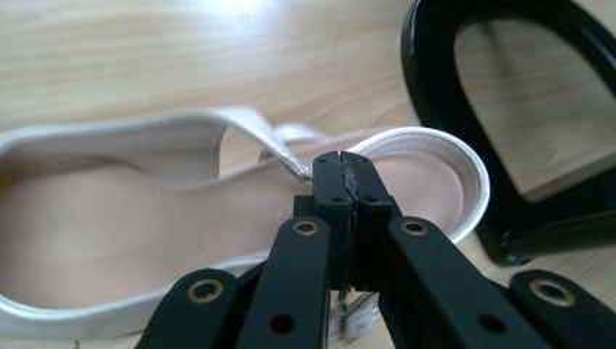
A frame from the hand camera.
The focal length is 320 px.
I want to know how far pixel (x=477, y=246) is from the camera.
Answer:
19.9 cm.
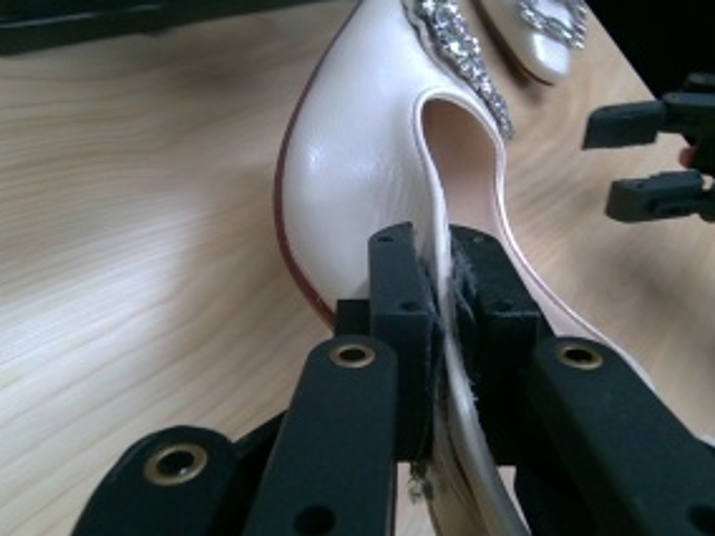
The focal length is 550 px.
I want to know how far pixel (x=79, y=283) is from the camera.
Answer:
17.0 cm.
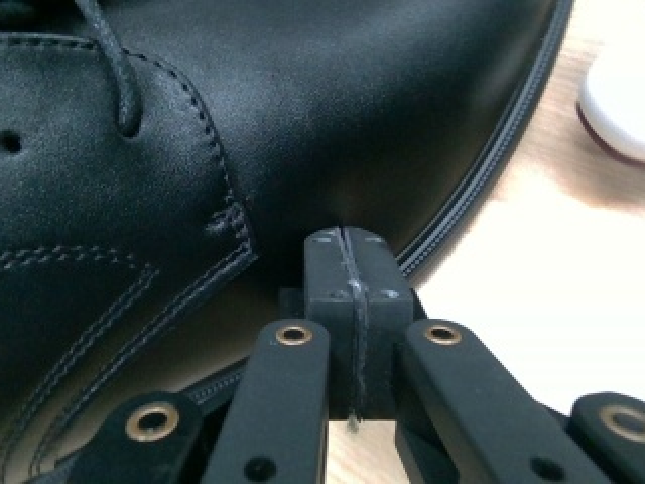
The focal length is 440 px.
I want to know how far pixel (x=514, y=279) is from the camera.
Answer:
12.6 cm.
